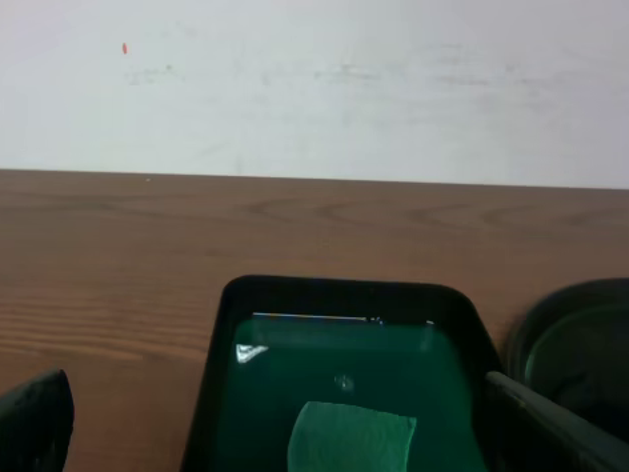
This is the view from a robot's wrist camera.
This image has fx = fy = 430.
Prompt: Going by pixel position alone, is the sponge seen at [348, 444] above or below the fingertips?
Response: The sponge seen at [348, 444] appears below the fingertips in the picture.

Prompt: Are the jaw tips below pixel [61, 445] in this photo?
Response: No.

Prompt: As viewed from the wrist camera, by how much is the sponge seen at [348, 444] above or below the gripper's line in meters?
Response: Just 0.129 metres down.

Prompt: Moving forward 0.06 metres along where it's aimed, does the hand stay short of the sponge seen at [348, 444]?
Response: Yes

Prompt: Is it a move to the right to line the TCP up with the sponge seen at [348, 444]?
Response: Yes

